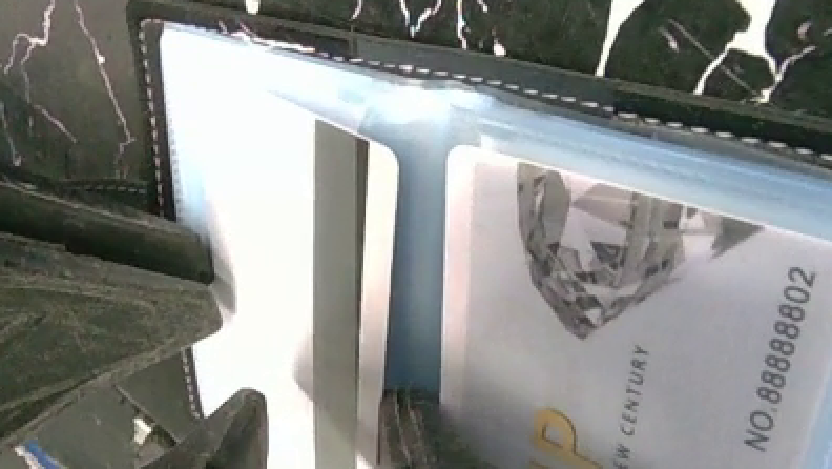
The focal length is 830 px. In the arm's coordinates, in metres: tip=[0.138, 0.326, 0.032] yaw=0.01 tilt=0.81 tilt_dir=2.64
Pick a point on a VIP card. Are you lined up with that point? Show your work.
VIP card: pixel (639, 354)
Where the gripper would land if lowered straight down: (342, 388)
Error right in the picture ≈ 0.052 m
Error up in the picture ≈ 0.030 m
Picture right, in the arm's axes = (cos(yaw), sin(yaw)) = (cos(0.01), sin(0.01)) = (1.000, 0.010)
Picture up, in the arm's axes = (-sin(yaw), cos(yaw)) = (-0.010, 1.000)
Move = error right × picture right + error up × picture up = 0.052 × (1.000, 0.010) + 0.030 × (-0.010, 1.000) = (0.052, 0.031) m
New position = tip + move = (0.138, 0.326) + (0.052, 0.031) = (0.190, 0.357) m
Distance to move = √(0.052² + 0.031²) = 0.061 m
Lined up (within 0.02 m)? 0.061 ≥ 0.02, so no
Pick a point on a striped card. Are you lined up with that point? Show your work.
Striped card: pixel (335, 301)
Where the gripper would land if lowered straight down: (342, 388)
Error right in the picture ≈ -0.003 m
Error up in the picture ≈ 0.017 m
Picture right, in the arm's axes = (cos(yaw), sin(yaw)) = (cos(0.01), sin(0.01)) = (1.000, 0.010)
Picture up, in the arm's axes = (-sin(yaw), cos(yaw)) = (-0.010, 1.000)
Move = error right × picture right + error up × picture up = -0.003 × (1.000, 0.010) + 0.017 × (-0.010, 1.000) = (-0.003, 0.017) m
New position = tip + move = (0.138, 0.326) + (-0.003, 0.017) = (0.135, 0.343) m
Distance to move = √((-0.003)² + 0.017²) = 0.017 m
Lined up (within 0.02 m)? 0.017 < 0.02, so yes
